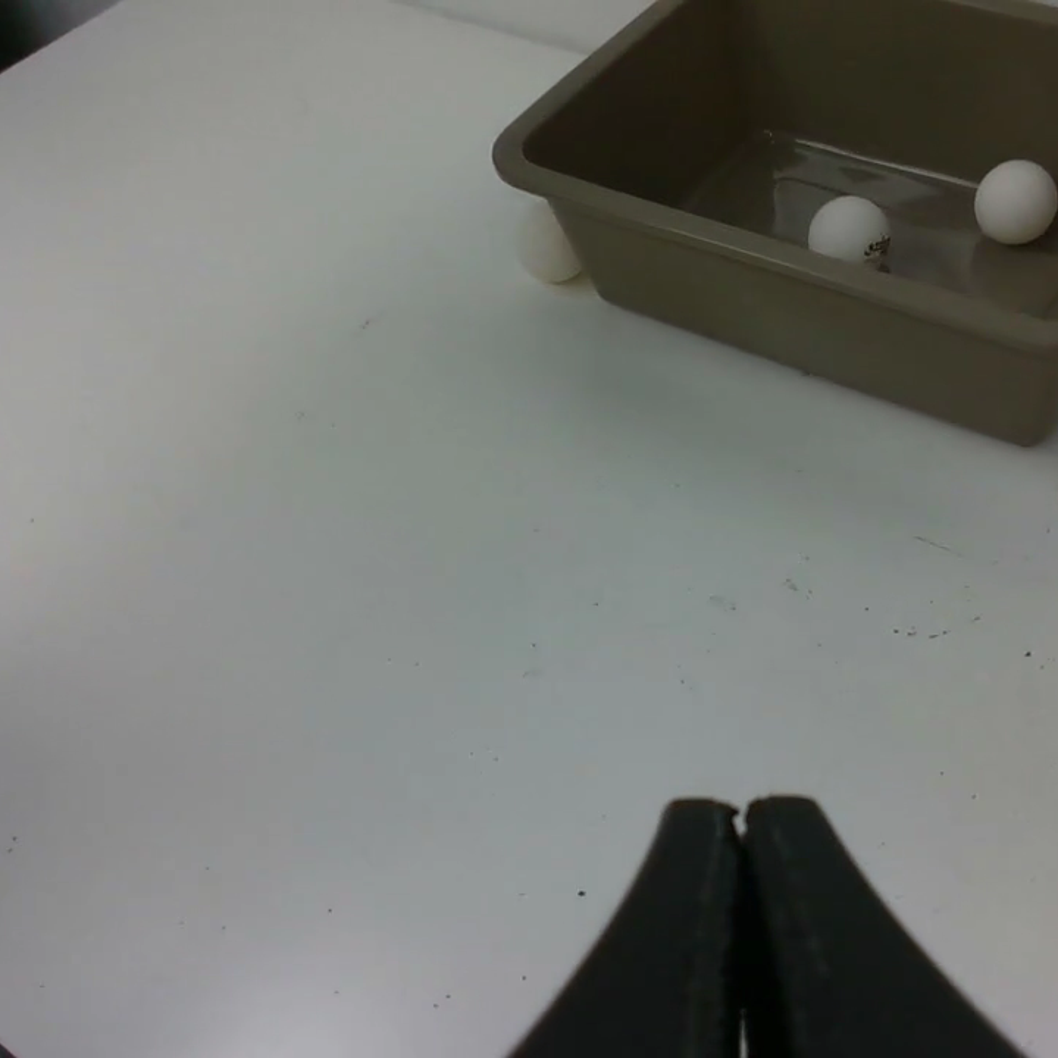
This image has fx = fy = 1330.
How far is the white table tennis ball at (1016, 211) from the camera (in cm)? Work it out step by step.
Physical span ≈ 4.0 cm
Edges: (1016, 160), (1016, 244)
Span in the image = 244 - 160 = 84 px
Depth = focal length × physical span / span in the image = 1330 × 4.0 / 84 = 63.3 cm
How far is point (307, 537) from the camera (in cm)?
59.1
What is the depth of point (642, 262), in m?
0.620
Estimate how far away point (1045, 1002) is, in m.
0.430
